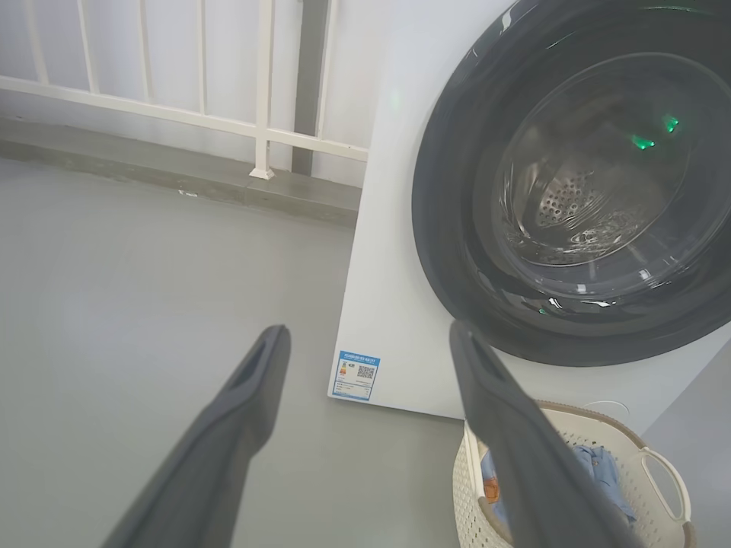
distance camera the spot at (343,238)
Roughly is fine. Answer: 124 centimetres
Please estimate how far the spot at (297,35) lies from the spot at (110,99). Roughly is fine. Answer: 64 centimetres
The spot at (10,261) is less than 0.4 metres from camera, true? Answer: no
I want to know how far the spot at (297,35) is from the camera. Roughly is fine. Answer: 118 centimetres
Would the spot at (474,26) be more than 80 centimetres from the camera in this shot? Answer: no
